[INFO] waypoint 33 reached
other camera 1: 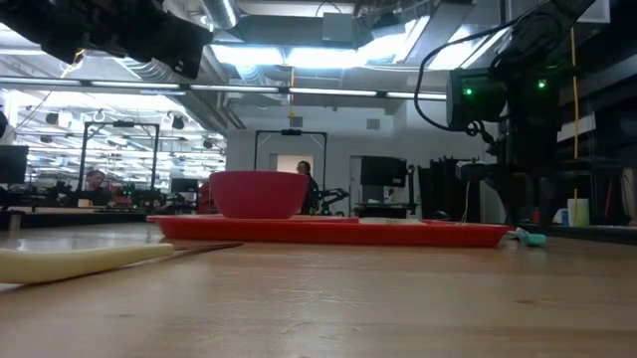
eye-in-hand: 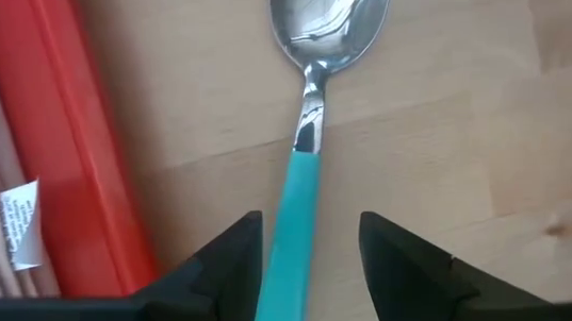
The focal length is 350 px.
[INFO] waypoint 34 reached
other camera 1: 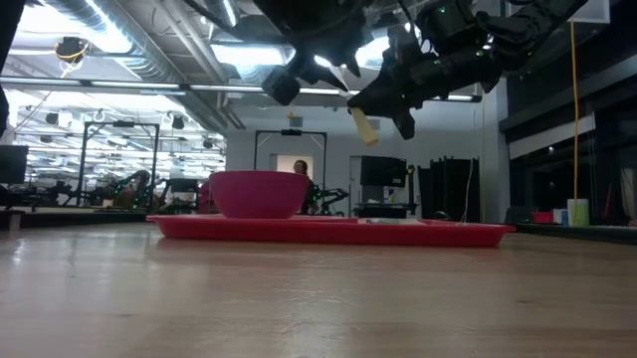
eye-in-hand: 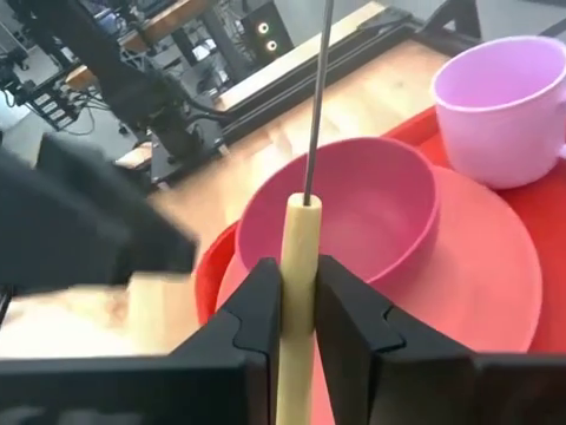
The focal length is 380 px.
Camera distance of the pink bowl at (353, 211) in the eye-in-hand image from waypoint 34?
324 millimeters
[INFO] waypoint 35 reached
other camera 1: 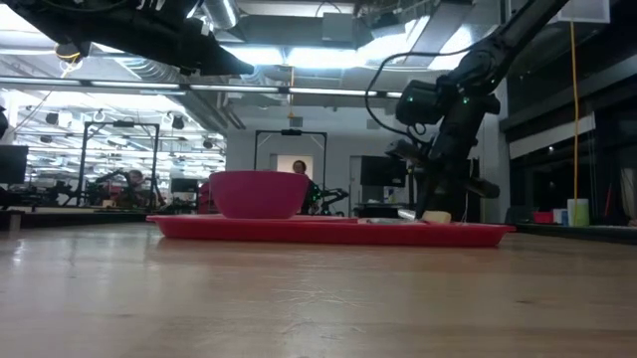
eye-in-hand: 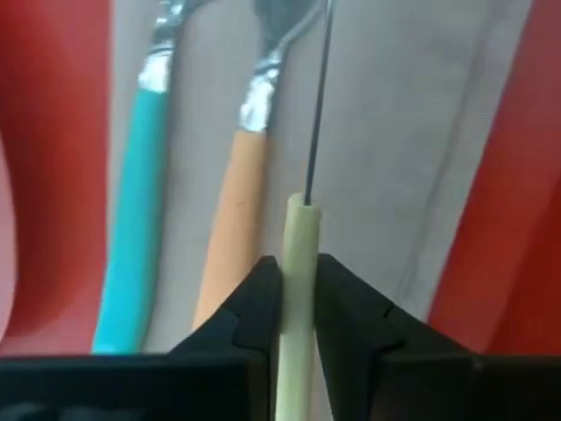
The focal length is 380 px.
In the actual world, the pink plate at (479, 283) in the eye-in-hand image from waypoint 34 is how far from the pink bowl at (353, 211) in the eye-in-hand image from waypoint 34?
107 millimeters
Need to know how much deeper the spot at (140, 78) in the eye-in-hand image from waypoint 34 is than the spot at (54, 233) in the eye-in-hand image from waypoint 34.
392 millimeters
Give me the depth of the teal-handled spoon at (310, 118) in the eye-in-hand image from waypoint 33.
120 millimeters
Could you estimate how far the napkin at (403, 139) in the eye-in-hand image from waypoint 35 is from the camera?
105 millimeters
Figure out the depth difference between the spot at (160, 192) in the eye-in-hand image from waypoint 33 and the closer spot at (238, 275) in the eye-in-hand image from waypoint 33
54 millimeters
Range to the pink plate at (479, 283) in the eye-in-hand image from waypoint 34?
268 millimeters
